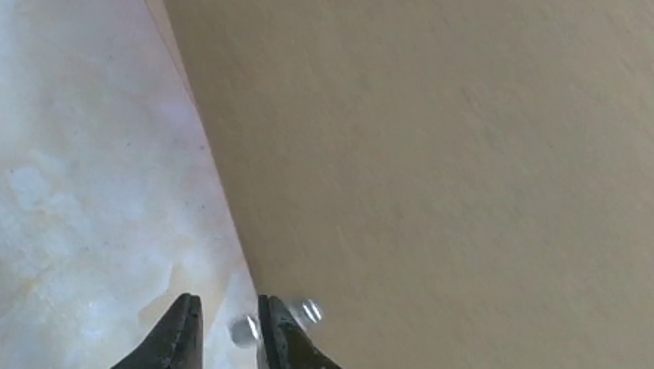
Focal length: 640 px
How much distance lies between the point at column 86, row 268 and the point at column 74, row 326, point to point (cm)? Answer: approx 2.6cm
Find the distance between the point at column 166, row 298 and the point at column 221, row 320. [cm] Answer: 2.5cm
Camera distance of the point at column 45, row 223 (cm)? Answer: The camera is 24.0cm from the point at column 45, row 223.
